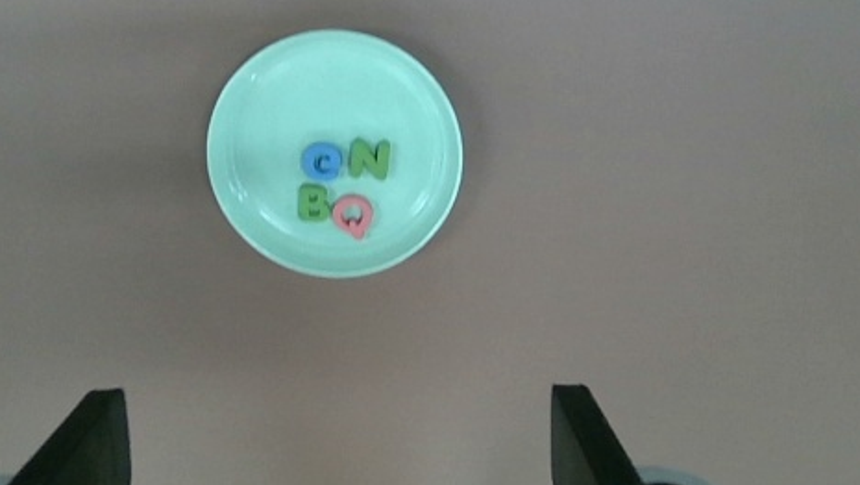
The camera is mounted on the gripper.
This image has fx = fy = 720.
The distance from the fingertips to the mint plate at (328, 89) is 41.3 centimetres.
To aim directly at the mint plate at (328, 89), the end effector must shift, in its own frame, up.
